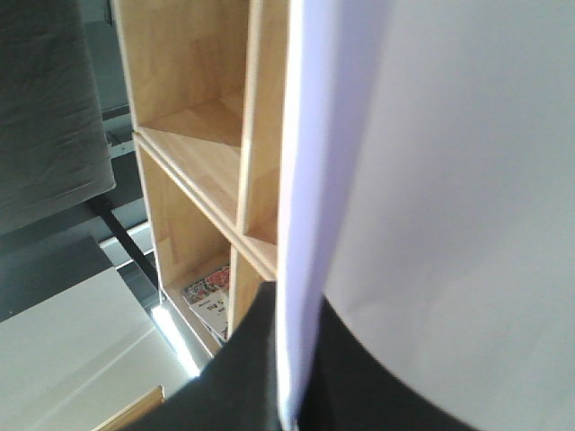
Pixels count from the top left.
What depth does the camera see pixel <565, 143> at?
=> about 28.2 centimetres
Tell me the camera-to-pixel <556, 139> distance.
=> about 28.4 centimetres
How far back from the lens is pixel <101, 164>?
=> about 172.0 centimetres
